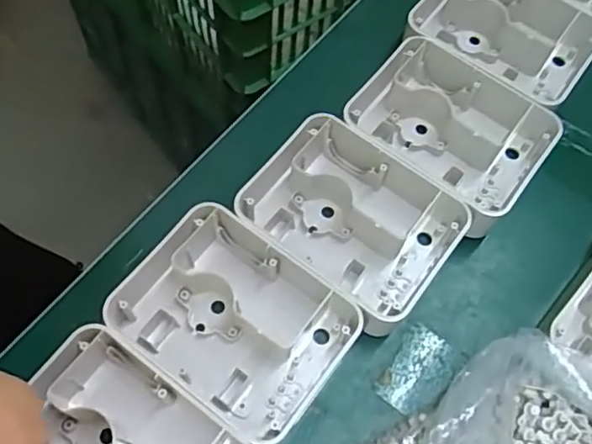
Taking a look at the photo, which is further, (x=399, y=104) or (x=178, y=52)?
(x=178, y=52)

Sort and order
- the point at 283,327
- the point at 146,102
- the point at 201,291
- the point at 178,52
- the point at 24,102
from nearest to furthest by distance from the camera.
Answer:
1. the point at 283,327
2. the point at 201,291
3. the point at 178,52
4. the point at 146,102
5. the point at 24,102

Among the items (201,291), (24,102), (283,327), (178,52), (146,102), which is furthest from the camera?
(24,102)

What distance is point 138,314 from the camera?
387 millimetres

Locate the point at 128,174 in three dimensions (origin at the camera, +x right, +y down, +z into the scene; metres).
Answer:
(-0.376, -0.106, 1.380)

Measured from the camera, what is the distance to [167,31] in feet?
2.751

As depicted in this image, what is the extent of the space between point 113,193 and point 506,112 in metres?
1.078

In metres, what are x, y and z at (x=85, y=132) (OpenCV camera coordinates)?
(-0.469, -0.199, 1.372)

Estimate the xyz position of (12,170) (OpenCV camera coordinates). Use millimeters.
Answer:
(-604, -110, 1311)

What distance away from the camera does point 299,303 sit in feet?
1.260

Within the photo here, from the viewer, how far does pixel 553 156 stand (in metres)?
0.458

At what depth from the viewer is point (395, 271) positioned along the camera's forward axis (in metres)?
0.407

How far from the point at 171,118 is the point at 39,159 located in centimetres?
46.2

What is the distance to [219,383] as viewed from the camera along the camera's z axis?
14.57 inches

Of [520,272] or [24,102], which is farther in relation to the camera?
[24,102]

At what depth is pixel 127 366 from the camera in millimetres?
371

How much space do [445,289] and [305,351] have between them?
103 millimetres

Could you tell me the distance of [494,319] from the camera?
403mm

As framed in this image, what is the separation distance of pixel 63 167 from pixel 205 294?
1069 mm

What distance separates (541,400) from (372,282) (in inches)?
4.82

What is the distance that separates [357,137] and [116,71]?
3.028 feet

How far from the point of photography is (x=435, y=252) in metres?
0.411

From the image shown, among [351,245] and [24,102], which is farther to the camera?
[24,102]
